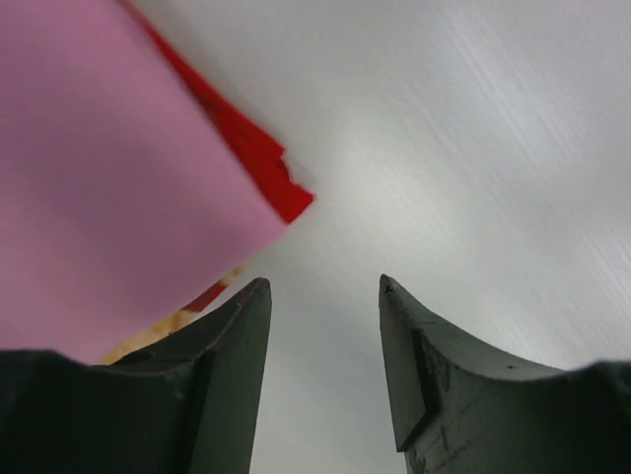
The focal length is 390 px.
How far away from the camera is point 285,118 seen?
233 mm

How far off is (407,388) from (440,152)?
0.607ft

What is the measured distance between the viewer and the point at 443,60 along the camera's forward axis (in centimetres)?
22.7

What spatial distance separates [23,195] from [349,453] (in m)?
0.307

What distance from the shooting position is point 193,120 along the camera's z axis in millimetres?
213

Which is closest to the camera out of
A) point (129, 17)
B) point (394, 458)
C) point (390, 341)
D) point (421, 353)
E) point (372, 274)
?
point (421, 353)

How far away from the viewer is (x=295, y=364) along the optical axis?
11.64 inches

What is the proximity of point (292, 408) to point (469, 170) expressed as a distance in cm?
22.6

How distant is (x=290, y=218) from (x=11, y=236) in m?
0.156

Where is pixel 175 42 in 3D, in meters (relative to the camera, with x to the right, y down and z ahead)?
(-0.082, -0.110, 0.216)

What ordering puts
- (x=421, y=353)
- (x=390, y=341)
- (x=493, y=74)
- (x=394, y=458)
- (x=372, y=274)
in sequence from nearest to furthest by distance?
(x=421, y=353) < (x=390, y=341) < (x=493, y=74) < (x=372, y=274) < (x=394, y=458)

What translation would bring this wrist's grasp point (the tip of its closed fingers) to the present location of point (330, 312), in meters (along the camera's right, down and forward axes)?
(0.006, 0.035, 0.132)

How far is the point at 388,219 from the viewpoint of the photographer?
0.850 feet

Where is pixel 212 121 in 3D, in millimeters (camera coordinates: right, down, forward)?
(-63, -67, 223)

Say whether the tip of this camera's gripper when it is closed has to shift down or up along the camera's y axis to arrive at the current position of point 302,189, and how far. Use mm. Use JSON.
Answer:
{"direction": "up", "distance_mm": 50}

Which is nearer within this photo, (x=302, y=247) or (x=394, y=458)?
(x=302, y=247)

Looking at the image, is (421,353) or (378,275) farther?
(378,275)

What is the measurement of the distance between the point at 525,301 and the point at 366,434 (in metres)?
0.169

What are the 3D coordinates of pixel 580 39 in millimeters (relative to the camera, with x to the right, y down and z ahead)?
(154, -118, 226)

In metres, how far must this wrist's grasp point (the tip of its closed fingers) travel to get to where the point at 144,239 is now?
0.125

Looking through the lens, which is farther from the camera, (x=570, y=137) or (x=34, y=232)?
(x=570, y=137)

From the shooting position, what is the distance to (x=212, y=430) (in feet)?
0.245

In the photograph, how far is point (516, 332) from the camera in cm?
29.8

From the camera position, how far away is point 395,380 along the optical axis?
0.111 m

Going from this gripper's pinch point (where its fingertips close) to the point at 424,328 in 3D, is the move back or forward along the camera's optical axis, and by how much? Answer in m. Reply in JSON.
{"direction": "back", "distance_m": 0.056}

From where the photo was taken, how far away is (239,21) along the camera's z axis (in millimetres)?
214

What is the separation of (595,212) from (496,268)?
0.077 m
